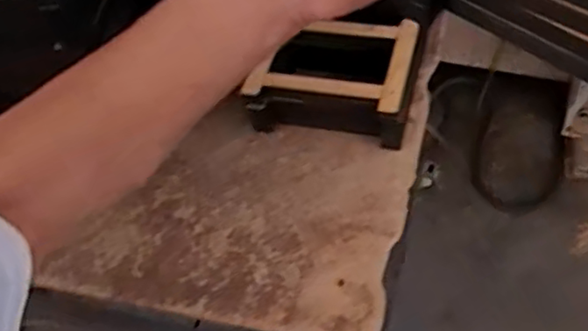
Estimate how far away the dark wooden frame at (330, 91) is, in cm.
99.2
